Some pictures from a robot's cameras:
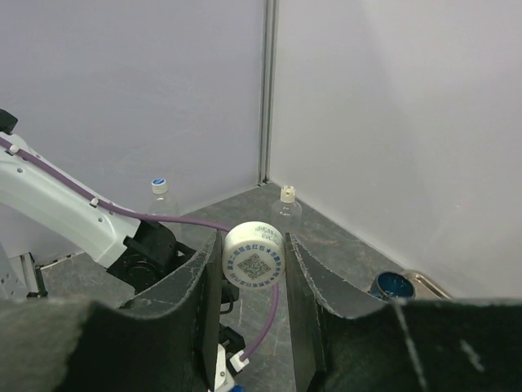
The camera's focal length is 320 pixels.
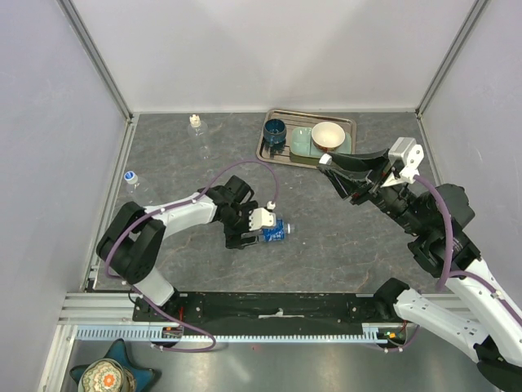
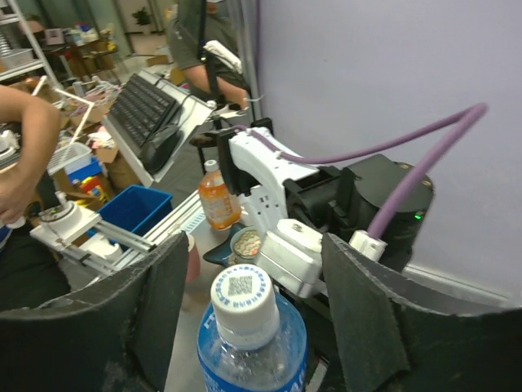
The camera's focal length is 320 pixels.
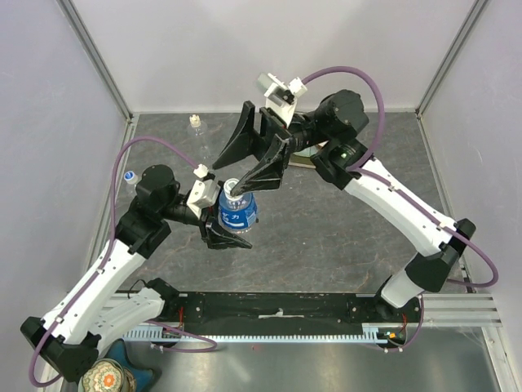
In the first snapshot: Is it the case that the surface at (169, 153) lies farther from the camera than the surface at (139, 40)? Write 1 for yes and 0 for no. 1
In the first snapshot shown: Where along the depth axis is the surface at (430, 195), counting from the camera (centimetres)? 69.9
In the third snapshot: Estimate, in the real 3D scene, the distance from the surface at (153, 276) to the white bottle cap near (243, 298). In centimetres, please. 5.5
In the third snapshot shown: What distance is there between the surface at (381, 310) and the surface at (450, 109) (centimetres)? 59.5
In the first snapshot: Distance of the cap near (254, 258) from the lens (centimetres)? 13.7
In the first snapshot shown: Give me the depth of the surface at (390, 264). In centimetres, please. 78.1
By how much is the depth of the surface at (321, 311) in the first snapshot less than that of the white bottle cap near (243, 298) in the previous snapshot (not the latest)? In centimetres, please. 7.8
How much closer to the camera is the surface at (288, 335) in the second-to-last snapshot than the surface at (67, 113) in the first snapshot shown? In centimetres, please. 53.5
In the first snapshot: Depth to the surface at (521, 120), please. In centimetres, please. 53.4
